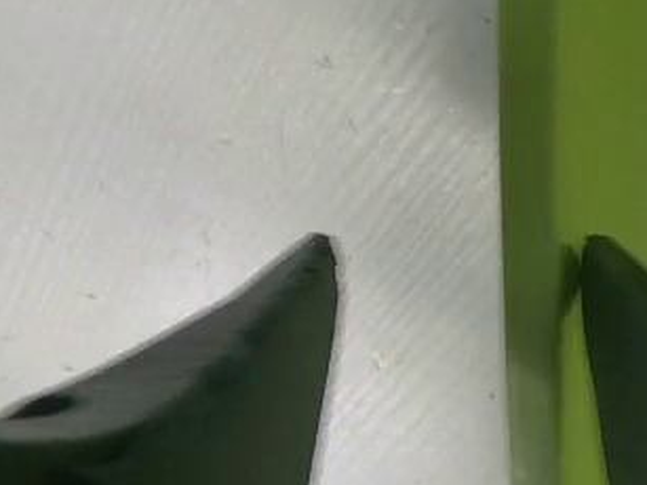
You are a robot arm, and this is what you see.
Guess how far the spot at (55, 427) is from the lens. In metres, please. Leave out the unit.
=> 0.071
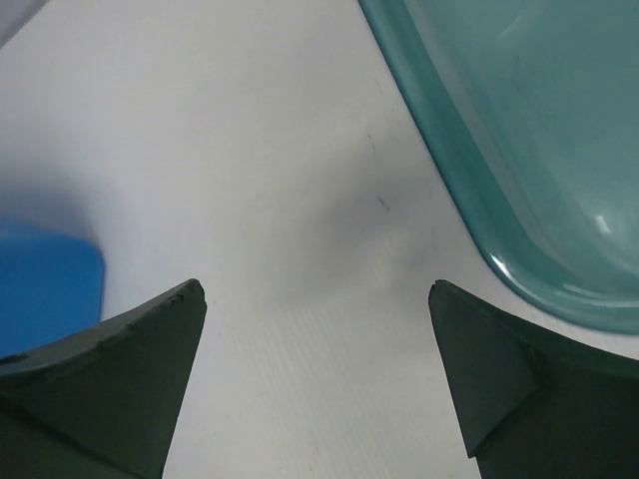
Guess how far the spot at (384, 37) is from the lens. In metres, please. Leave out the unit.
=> 0.246
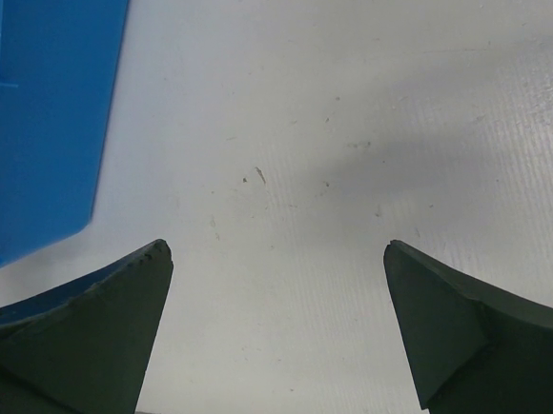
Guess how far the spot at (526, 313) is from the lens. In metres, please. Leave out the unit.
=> 0.076
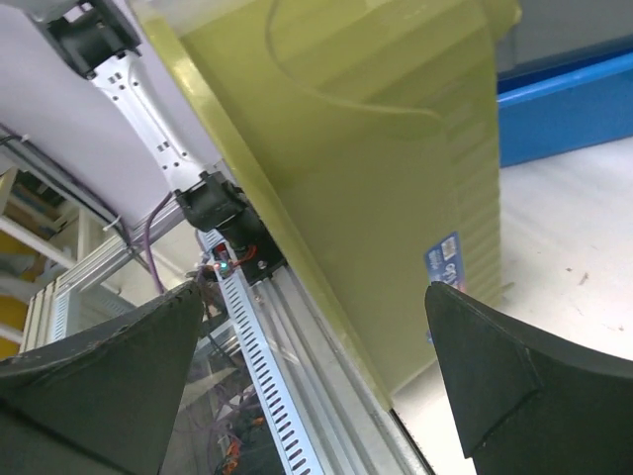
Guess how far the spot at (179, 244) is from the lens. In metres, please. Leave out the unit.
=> 0.808
